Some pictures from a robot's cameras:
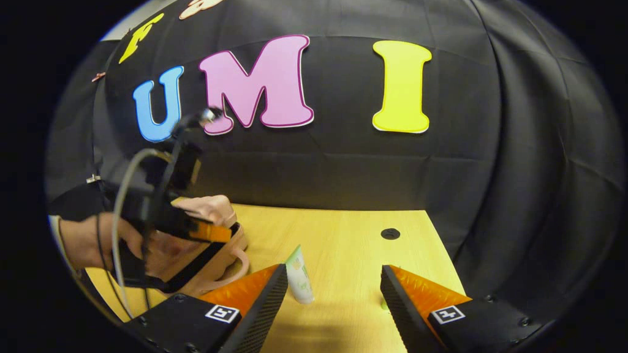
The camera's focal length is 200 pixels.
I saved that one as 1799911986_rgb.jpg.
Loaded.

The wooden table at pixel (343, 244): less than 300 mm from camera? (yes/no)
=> No.
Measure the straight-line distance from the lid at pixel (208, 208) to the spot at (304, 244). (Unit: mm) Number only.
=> 266
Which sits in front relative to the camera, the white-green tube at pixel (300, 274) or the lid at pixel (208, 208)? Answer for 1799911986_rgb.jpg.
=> white-green tube
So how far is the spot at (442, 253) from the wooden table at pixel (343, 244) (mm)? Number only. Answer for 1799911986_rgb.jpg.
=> 258
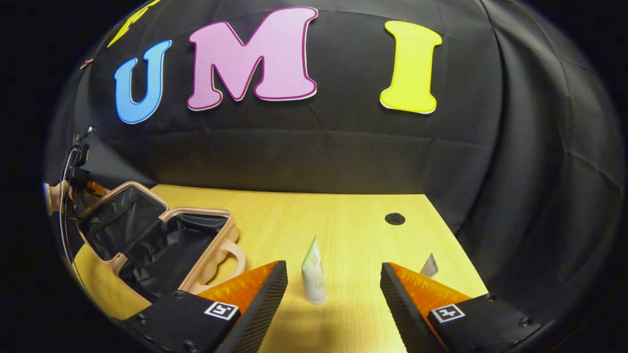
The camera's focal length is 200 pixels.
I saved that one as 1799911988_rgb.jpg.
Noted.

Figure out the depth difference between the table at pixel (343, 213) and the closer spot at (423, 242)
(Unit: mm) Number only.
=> 144
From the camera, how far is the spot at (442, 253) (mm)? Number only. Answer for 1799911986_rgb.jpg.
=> 364
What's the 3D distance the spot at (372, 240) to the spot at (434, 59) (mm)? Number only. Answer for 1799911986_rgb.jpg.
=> 609
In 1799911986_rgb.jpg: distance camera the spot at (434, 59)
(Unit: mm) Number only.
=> 382
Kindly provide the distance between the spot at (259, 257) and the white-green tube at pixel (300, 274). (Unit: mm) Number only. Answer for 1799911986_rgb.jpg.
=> 225
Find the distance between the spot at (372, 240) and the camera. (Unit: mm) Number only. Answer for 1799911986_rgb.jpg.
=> 474
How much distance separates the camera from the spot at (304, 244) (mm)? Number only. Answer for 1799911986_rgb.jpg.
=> 496
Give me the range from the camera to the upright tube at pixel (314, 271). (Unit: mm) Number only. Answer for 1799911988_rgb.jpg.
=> 219
